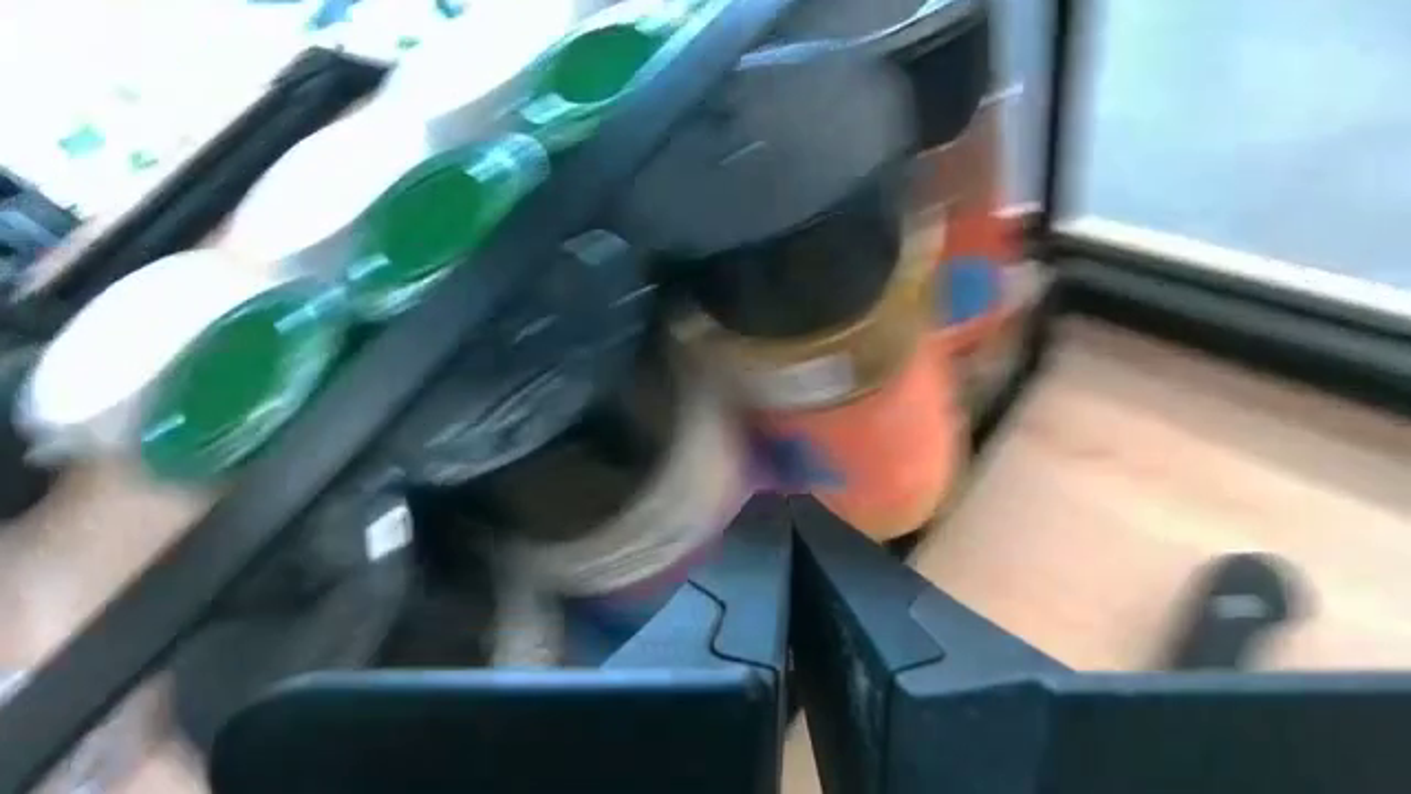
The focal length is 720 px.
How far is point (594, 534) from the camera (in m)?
0.135
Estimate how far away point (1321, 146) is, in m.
1.150
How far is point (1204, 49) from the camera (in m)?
1.336
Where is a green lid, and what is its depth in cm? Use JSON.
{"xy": [243, 378], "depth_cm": 13.0}
